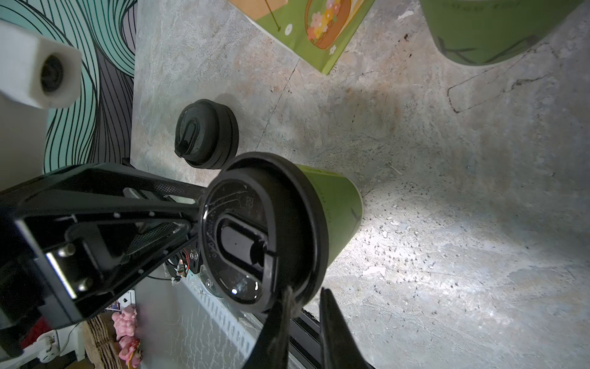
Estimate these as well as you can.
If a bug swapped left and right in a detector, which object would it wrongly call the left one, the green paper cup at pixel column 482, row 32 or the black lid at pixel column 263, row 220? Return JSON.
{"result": "the green paper cup"}

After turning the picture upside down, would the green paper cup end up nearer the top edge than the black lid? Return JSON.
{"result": "no"}

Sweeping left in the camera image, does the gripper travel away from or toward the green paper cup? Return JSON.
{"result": "away from"}

